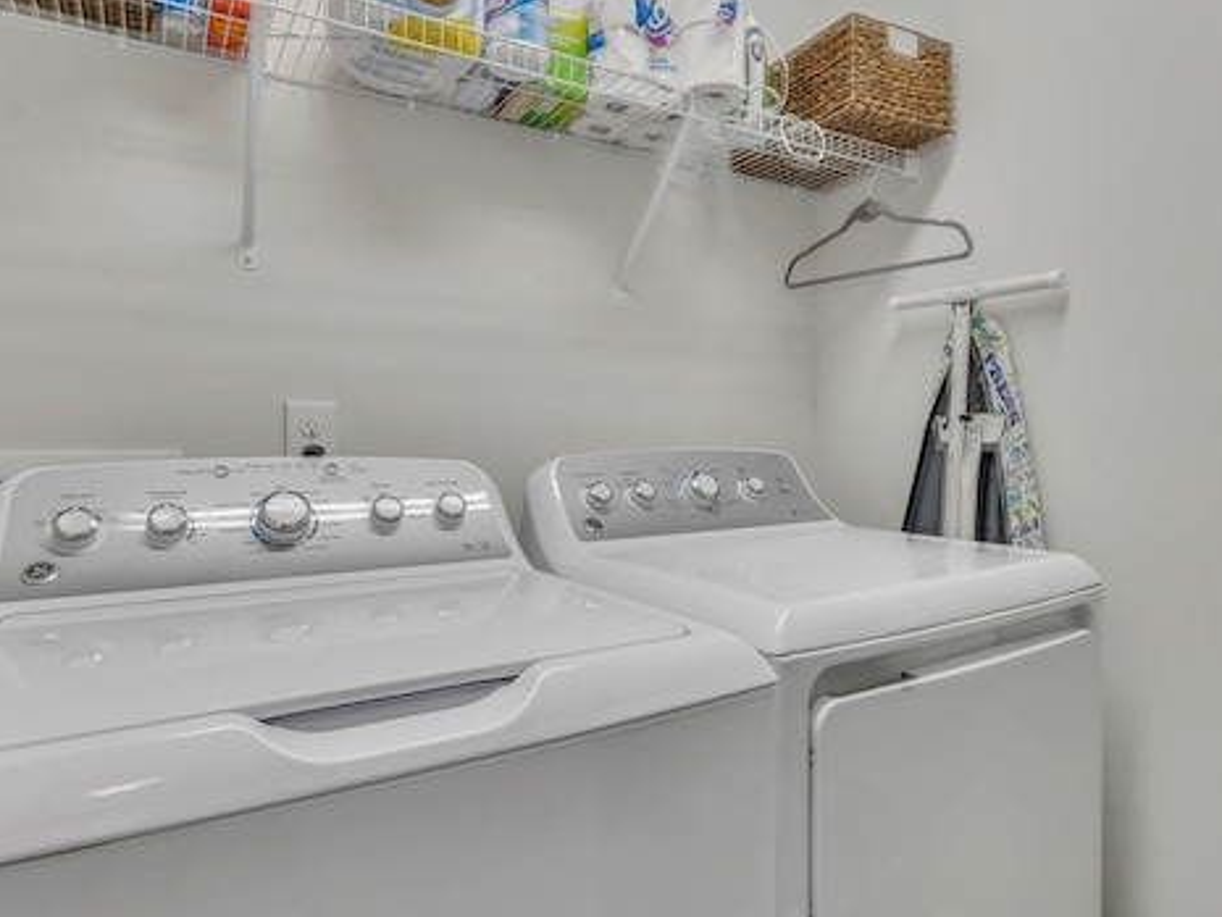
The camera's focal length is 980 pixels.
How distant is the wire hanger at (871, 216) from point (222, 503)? 1.17 m
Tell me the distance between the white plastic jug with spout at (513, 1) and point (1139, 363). 1.01 m
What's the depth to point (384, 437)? 1.49 m
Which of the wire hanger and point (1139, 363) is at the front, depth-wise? point (1139, 363)
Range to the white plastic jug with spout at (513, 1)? 1.33 m
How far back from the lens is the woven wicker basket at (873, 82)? 1.57 m
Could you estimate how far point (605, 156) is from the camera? 1.72 m
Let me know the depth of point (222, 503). 1.14 m
